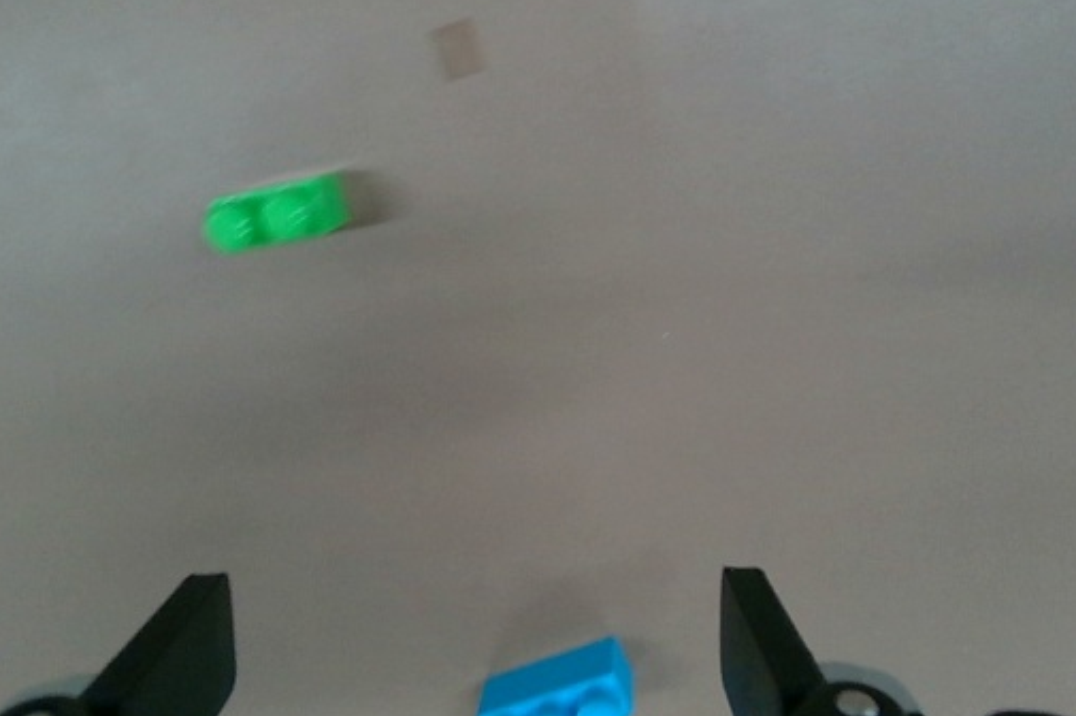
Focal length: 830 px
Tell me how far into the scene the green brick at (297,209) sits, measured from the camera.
Looks like 0.445 m.
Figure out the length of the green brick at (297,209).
I make the green brick at (297,209) about 0.079 m.
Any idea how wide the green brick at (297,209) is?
0.033 m
